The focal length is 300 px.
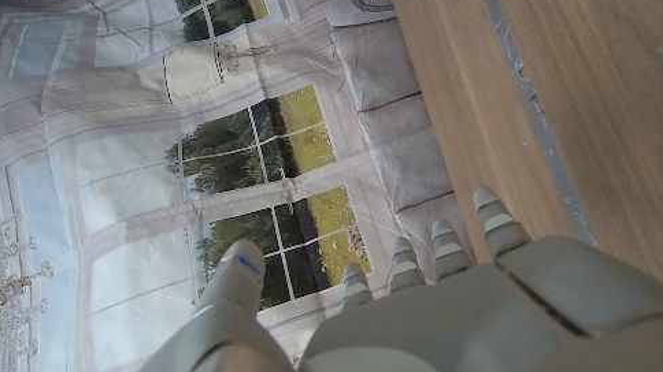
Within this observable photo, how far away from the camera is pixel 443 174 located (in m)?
0.512

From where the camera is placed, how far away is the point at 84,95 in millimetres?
635

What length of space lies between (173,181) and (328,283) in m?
0.300

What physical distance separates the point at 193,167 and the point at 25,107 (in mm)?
344

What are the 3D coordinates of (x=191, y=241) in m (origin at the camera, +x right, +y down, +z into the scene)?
(-0.211, 0.080, 0.487)

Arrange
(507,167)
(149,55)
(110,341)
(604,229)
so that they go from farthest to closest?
(149,55) > (110,341) > (507,167) > (604,229)

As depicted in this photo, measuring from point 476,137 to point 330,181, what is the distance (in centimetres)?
24.9

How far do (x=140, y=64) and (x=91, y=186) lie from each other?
0.267m

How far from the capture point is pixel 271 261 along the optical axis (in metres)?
0.478

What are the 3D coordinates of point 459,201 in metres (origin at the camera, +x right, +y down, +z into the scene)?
(0.210, 0.024, 0.476)

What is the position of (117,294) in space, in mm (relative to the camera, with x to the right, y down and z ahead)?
(-308, 148, 470)

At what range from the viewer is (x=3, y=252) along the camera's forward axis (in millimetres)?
573

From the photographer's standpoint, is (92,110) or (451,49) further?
(92,110)

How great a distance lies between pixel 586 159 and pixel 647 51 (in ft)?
0.233

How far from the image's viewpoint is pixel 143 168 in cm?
54.7

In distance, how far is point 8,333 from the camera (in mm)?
543

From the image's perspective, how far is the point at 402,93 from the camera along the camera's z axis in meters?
0.568

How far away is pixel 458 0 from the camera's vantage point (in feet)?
1.100

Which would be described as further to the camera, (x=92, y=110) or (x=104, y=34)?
(x=104, y=34)

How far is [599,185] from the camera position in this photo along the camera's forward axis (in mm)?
189

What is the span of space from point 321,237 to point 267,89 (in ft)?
0.938

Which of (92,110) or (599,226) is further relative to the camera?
(92,110)

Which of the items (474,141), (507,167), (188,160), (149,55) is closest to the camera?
(507,167)
